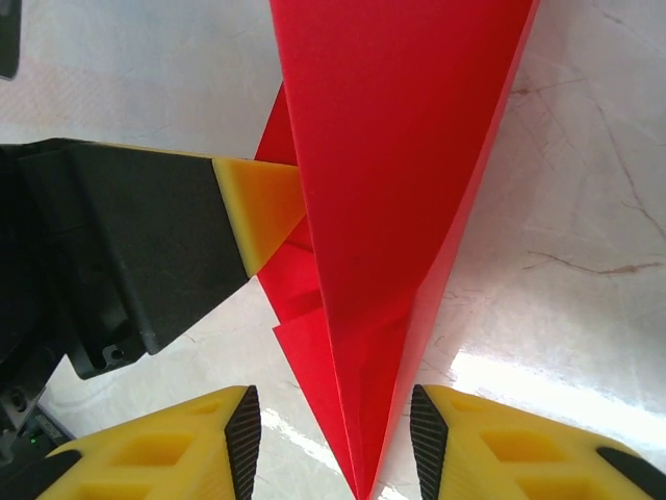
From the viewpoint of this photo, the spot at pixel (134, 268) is 0.106m away.
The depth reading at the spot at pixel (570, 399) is 0.117m.
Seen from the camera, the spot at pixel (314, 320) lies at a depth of 0.161m.
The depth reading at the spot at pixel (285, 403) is 0.189m.
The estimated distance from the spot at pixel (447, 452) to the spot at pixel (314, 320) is 0.098m.
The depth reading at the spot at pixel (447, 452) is 0.066m.
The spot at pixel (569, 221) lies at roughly 0.109m from the camera.
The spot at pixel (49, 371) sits 0.110m from the camera.
